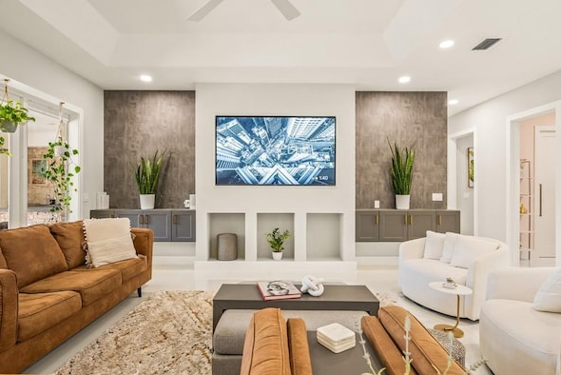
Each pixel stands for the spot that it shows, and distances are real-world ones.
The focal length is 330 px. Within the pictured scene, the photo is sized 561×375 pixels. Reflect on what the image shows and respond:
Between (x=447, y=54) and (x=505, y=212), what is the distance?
2899mm

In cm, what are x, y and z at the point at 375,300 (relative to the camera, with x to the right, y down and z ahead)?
(67, 80, 236)

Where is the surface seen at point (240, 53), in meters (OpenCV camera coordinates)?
(-0.53, -1.74, 4.31)

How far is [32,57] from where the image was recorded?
3.76 meters

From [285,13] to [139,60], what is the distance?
8.57 feet

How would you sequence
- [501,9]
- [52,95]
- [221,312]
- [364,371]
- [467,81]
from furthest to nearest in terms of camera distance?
[467,81] → [52,95] → [501,9] → [221,312] → [364,371]

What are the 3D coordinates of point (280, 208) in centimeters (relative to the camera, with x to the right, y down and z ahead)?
(0, 32, 499)

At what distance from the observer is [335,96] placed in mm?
5019

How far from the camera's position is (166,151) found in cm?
541

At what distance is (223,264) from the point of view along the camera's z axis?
192 inches

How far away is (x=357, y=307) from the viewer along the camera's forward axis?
7.55ft

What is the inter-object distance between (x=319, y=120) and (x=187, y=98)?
221 cm

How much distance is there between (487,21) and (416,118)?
2381 mm

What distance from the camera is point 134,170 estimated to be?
17.7 feet

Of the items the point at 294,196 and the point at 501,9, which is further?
the point at 294,196

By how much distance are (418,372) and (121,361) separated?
6.75 ft

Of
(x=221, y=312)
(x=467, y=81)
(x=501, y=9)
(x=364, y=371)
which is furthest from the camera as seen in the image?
(x=467, y=81)

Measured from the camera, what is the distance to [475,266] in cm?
288

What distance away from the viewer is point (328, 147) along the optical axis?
16.5 ft

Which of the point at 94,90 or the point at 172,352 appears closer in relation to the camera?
the point at 172,352

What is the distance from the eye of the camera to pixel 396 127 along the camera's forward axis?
5476mm

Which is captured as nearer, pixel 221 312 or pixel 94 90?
pixel 221 312

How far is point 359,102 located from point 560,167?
9.25ft
